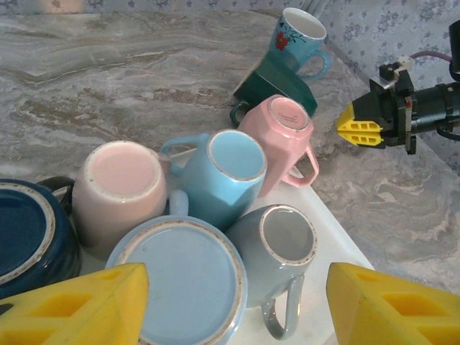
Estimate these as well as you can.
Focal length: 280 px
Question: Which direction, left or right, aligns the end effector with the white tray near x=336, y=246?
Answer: Right!

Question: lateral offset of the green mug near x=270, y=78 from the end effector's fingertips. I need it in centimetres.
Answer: 4.6 centimetres right or so.

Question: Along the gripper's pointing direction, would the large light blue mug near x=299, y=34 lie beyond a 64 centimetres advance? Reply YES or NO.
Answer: NO

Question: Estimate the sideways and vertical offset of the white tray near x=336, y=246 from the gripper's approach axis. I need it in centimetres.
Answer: Aligning the claw with the white tray near x=336, y=246 in the gripper's own frame takes 12.8 centimetres right and 16.9 centimetres down.

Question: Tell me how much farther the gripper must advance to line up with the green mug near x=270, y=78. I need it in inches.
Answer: Estimated 13.3 inches.

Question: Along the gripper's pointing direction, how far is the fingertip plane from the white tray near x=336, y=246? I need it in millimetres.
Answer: Approximately 218 millimetres.

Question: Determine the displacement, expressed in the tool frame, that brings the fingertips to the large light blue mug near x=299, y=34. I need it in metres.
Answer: You'd move 0.096 metres right, 0.079 metres up and 0.416 metres forward.

